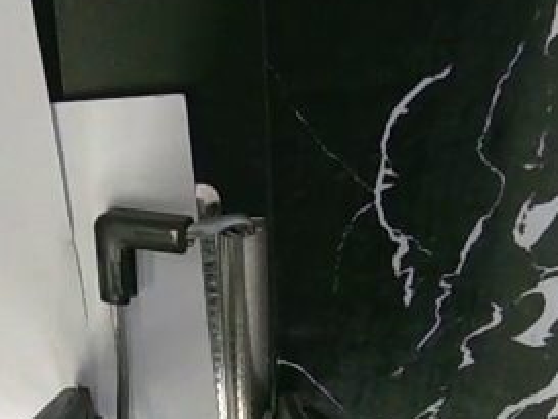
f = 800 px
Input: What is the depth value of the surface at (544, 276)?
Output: roughly 14.0 centimetres
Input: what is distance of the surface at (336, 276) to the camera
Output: roughly 13.9 centimetres
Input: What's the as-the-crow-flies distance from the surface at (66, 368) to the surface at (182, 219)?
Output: roughly 3.8 centimetres
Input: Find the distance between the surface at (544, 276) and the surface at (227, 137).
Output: roughly 5.9 centimetres
